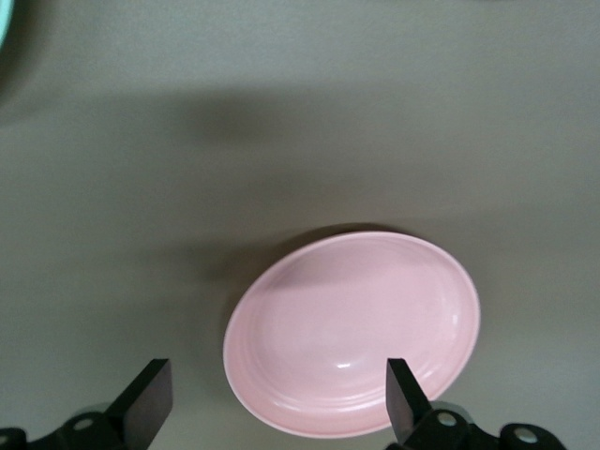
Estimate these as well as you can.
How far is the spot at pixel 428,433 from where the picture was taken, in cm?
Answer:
9.8 centimeters
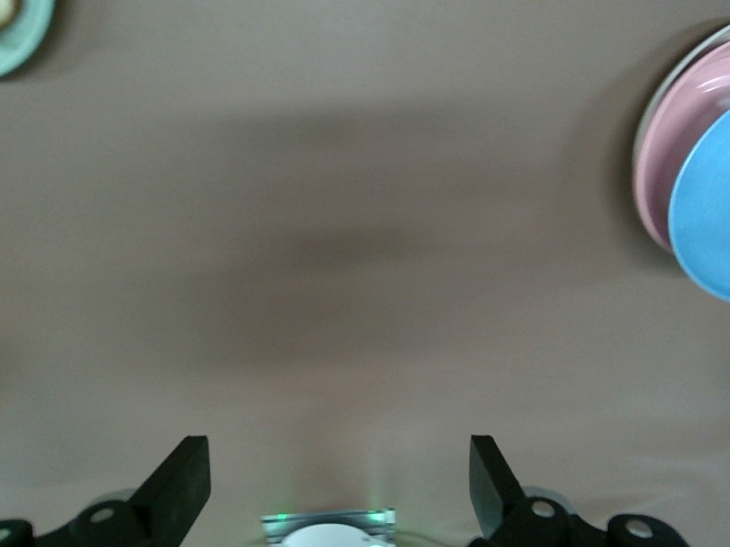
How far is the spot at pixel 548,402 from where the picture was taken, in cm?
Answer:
56.8 centimeters
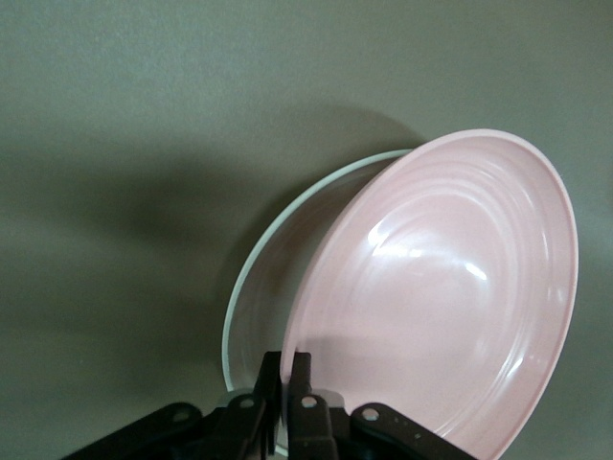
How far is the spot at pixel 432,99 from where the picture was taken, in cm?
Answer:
20.2 centimeters
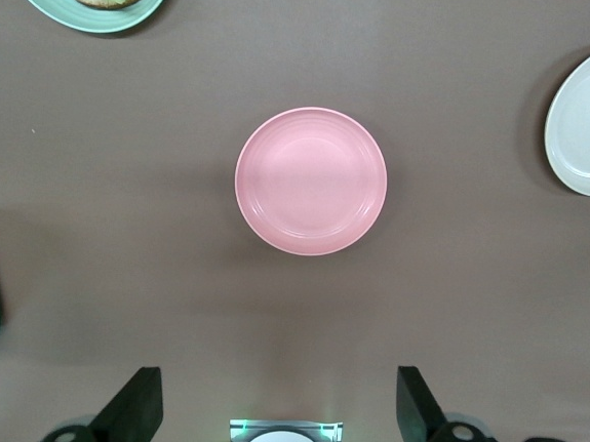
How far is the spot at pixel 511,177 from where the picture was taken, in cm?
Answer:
53.4 centimeters
